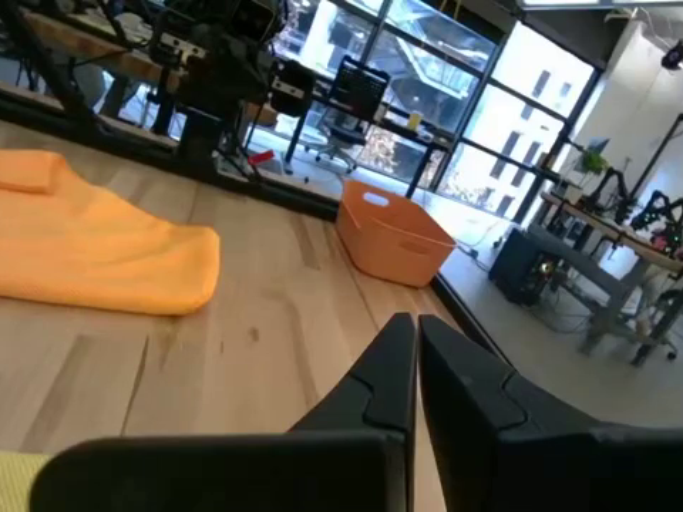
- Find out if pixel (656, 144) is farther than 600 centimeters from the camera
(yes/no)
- No.
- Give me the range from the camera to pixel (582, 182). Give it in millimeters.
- ~4087 millimeters.
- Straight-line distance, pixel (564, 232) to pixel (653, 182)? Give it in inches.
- ~43.3 inches.
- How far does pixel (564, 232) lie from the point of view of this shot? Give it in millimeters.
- ~4025 millimeters.
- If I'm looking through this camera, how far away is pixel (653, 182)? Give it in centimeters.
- ~416.7 centimeters.
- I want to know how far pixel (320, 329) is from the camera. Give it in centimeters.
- ~46.6 centimeters.
